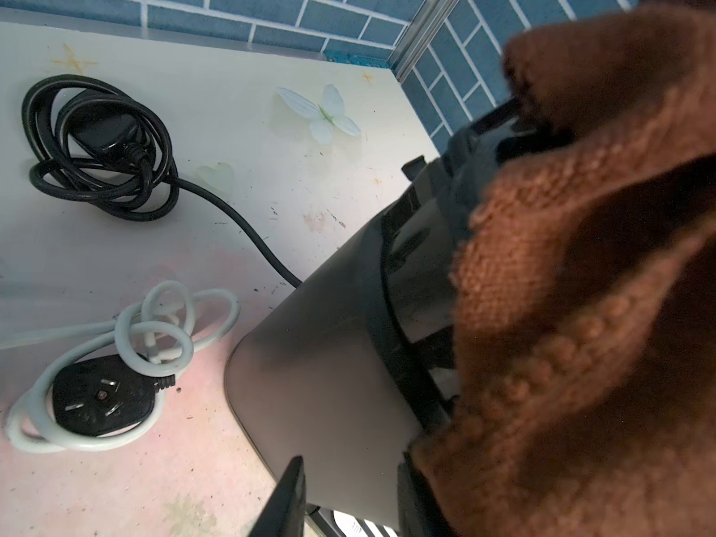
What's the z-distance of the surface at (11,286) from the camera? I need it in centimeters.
around 18.1 centimeters
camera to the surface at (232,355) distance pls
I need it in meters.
around 0.221 meters
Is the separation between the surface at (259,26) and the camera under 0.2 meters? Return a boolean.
false
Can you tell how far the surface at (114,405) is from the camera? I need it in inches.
around 6.5 inches
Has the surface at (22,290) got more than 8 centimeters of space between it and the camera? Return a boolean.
true
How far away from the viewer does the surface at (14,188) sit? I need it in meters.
around 0.201 meters
